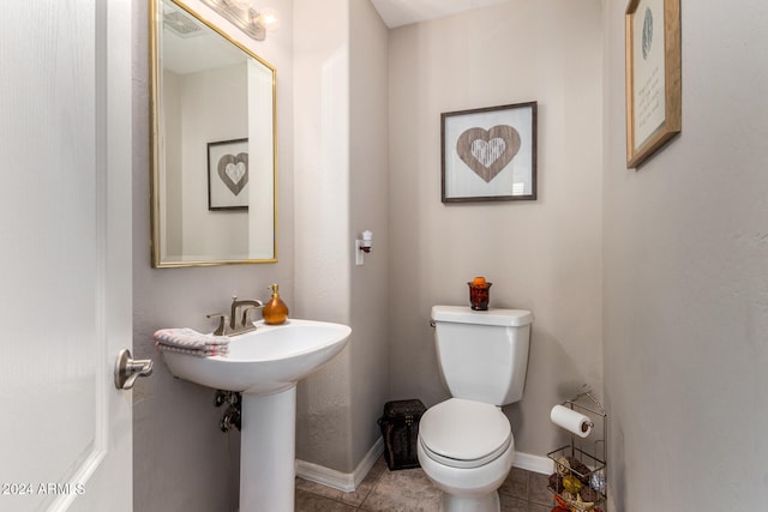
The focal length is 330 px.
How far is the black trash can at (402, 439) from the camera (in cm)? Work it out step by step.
Opposite edges: (402, 399), (402, 470)
Physical size ≈ 37.2 cm
Apparent size = 470 - 399 = 71 px
Depth = focal length × physical size / apparent size = 330 × 37.2 / 71 = 172.9 cm
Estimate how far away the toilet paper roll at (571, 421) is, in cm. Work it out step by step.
Opposite edges: (550, 410), (591, 431)
Physical size ≈ 18.9 cm
Apparent size = √((591 - 550)² + (431 - 410)²) = 46 px
Depth = focal length × physical size / apparent size = 330 × 18.9 / 46 = 135.6 cm
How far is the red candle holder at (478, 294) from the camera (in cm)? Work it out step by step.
Opposite edges: (480, 284), (480, 311)
Physical size ≈ 13.4 cm
Apparent size = 311 - 284 = 27 px
Depth = focal length × physical size / apparent size = 330 × 13.4 / 27 = 163.8 cm
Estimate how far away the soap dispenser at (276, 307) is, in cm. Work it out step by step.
Opposite edges: (275, 283), (275, 325)
Physical size ≈ 17.3 cm
Apparent size = 325 - 283 = 42 px
Depth = focal length × physical size / apparent size = 330 × 17.3 / 42 = 135.9 cm
